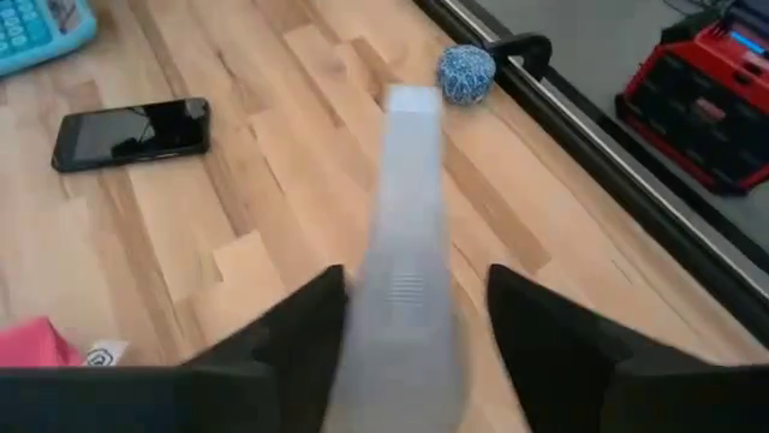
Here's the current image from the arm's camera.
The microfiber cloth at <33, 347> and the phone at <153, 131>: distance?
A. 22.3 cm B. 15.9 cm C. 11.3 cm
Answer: A
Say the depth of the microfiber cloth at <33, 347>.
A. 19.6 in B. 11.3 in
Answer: B
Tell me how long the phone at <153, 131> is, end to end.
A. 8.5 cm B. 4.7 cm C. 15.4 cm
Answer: C
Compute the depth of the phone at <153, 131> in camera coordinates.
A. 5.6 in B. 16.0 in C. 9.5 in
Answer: B
